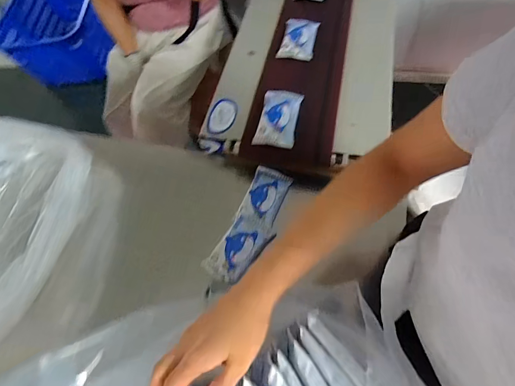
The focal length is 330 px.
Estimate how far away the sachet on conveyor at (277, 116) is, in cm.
73.6
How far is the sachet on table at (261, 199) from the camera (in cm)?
72.0
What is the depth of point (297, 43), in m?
0.852
